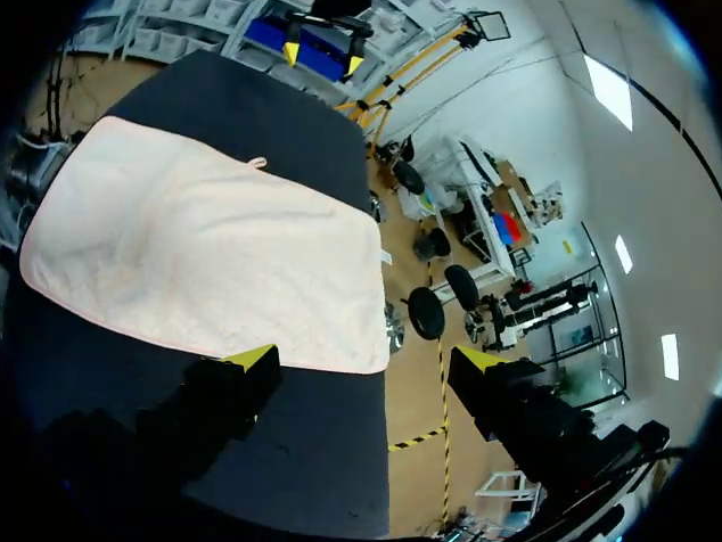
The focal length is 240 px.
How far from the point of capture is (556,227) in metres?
3.148

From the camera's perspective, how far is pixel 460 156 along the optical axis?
5.938 ft

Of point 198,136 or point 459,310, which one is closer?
point 198,136

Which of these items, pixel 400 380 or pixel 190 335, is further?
pixel 400 380

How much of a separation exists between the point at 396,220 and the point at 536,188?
238.2cm

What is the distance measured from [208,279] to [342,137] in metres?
0.562

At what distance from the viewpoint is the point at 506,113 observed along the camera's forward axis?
1.780m

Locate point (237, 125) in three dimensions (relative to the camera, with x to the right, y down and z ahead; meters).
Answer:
(-0.267, -0.309, 0.395)

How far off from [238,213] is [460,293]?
1.176m

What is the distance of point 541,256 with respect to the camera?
351.5 centimetres

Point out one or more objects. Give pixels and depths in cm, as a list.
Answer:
- towel [203, 254]: 27.4 cm

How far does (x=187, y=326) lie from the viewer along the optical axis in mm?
227

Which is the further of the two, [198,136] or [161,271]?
[198,136]

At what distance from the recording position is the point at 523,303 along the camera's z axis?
2136 millimetres

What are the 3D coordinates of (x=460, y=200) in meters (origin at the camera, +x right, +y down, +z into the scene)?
(1.122, -0.792, 2.467)

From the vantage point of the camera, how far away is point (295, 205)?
410mm

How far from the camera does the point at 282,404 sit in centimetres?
27.4

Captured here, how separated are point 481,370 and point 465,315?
7.548 feet
